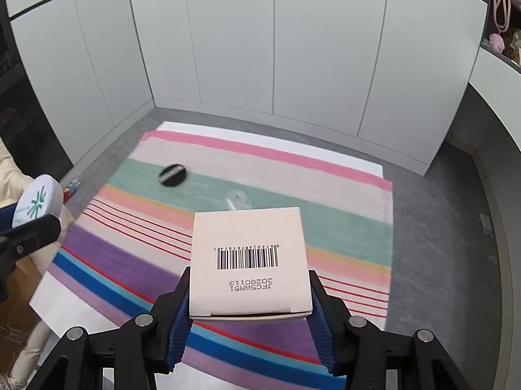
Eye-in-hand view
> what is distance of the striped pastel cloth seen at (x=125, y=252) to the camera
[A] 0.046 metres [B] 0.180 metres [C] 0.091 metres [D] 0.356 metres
D
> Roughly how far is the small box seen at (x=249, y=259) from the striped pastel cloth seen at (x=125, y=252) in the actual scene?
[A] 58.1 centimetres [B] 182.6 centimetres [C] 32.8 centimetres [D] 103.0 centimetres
C
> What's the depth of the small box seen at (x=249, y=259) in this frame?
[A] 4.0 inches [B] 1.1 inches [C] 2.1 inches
A
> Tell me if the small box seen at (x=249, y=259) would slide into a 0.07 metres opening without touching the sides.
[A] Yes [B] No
A
